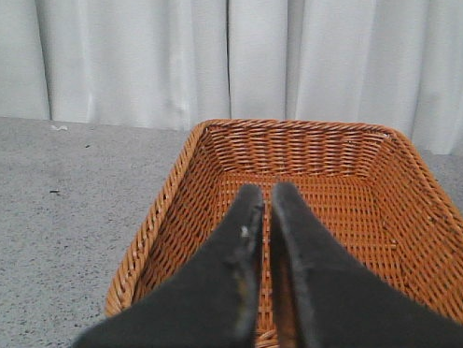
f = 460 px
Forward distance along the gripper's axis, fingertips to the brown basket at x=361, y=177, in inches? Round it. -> 15 in more.
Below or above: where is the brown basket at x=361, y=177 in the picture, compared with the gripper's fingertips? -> In the picture, the brown basket at x=361, y=177 is above the gripper's fingertips.
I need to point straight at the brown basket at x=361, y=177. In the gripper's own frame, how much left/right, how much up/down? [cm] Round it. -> It's 12 cm right and 19 cm down.
